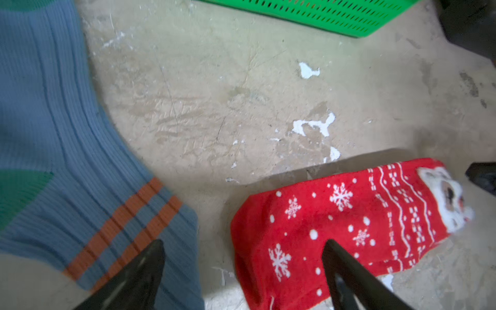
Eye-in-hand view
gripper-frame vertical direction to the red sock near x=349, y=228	down
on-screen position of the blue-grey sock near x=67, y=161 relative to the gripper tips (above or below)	above
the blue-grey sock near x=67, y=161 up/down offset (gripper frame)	up by 3.3 centimeters
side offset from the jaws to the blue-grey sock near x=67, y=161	left by 11.4 centimeters
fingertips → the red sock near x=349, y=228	10.2 centimeters
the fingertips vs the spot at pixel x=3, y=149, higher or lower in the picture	lower
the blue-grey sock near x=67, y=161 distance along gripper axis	3.4 centimeters
